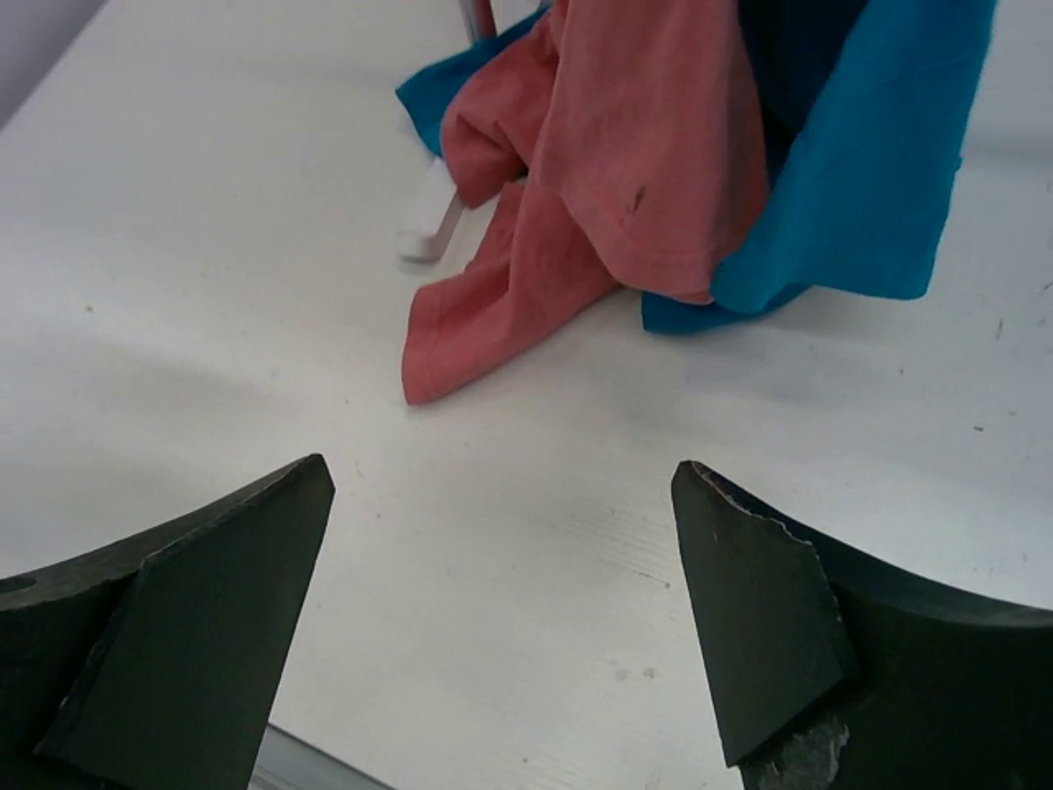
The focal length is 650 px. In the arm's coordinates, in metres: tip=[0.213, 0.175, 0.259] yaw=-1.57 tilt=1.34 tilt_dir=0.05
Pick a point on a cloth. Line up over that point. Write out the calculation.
Cloth: pixel (645, 188)
Spot straight below the gripper: (601, 616)
Offset right in the picture ≈ 0.040 m
Offset up in the picture ≈ 0.128 m
Picture right, in the arm's axes = (cos(yaw), sin(yaw)) = (cos(-1.57), sin(-1.57)) = (0.001, -1.000)
Picture up, in the arm's axes = (-sin(yaw), cos(yaw)) = (1.000, 0.001)
Move = offset right × picture right + offset up × picture up = 0.040 × (0.001, -1.000) + 0.128 × (1.000, 0.001) = (0.128, -0.040) m
New position = tip + move = (0.213, 0.175) + (0.128, -0.040) = (0.341, 0.135) m
Distance to move = √(0.128² + (-0.040)²) = 0.134 m
Lined up already (within 0.02 m)? 0.134 ≥ 0.02, so no
